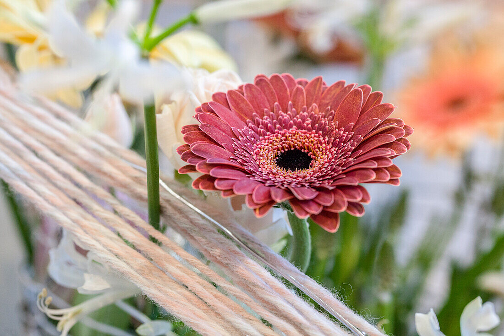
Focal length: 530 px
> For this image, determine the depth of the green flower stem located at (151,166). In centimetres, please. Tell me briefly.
About 20.5 cm.
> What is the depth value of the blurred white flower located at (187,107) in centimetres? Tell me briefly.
That's 22.7 cm.
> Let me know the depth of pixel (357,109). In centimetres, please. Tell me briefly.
Pixel (357,109) sits about 20.7 cm away.
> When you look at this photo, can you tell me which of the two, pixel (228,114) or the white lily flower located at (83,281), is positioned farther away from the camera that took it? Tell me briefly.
The white lily flower located at (83,281), it's more distant.
